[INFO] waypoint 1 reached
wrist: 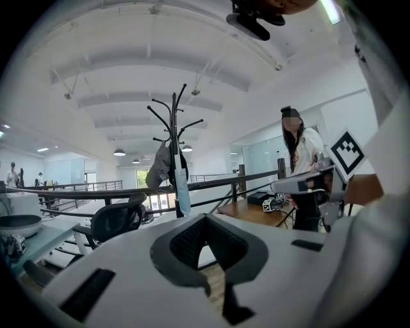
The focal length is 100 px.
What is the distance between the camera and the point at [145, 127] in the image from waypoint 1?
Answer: It's about 3.9 meters away.
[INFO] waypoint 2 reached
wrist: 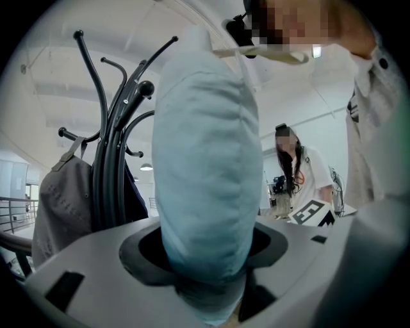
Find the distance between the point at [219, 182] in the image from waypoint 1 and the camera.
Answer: Roughly 1.1 meters from the viewpoint.
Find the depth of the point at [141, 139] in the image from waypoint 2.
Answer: Maybe 3.5 meters.
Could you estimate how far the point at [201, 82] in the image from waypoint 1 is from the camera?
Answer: It's roughly 2.3 meters from the lens.
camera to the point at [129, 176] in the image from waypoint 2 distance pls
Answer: Close to 0.2 meters.
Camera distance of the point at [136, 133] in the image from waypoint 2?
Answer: About 3.2 meters.
